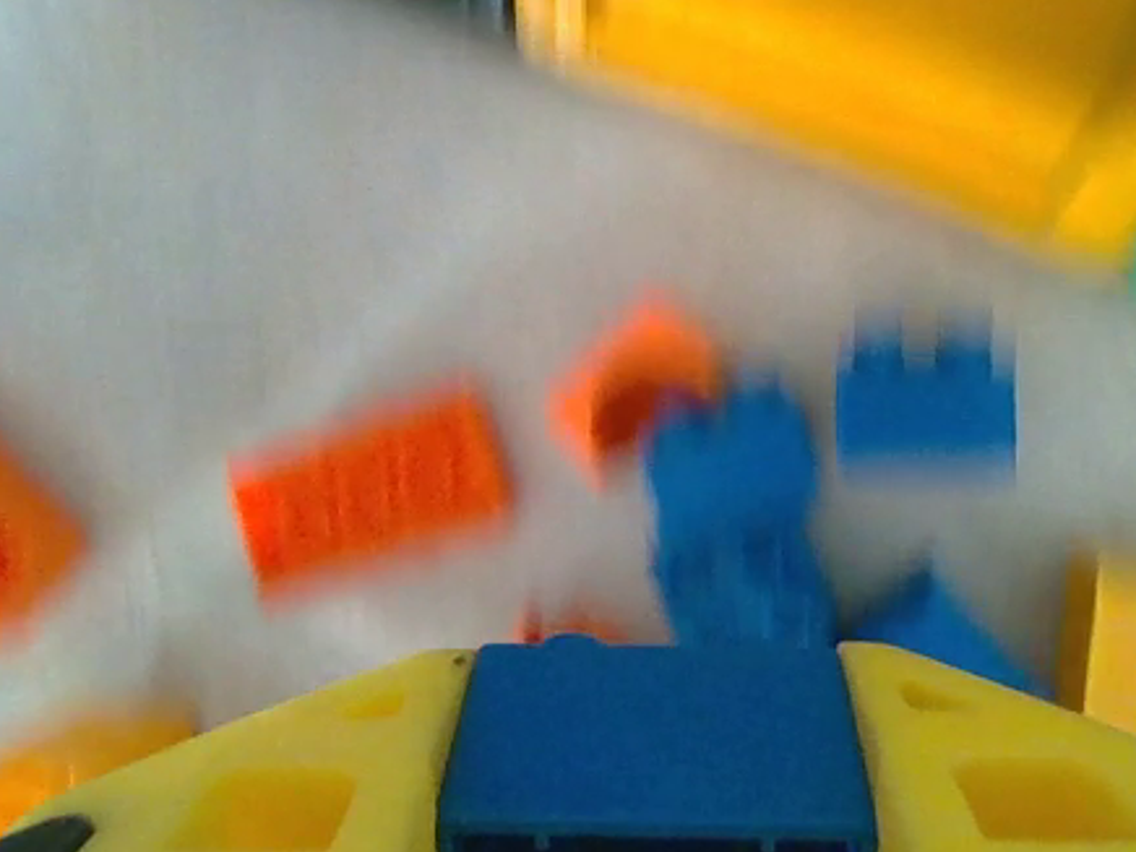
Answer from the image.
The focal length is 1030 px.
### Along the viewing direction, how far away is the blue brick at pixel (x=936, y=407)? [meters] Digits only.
0.18

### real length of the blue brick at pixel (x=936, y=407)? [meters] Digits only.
0.03

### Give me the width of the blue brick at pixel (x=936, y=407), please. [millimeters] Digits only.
21

